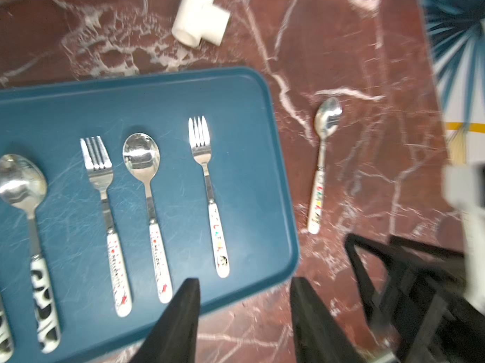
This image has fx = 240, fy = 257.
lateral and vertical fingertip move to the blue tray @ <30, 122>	left: 22.3 cm and up: 0.5 cm
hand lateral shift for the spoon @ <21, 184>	left: 21.3 cm
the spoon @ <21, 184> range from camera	22.4 cm
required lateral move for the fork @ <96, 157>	left
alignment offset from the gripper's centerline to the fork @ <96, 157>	left: 16.2 cm and down: 3.1 cm
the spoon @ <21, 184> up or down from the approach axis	down
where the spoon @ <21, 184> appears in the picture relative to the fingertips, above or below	above
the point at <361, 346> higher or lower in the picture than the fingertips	lower
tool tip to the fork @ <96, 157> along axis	16.6 cm
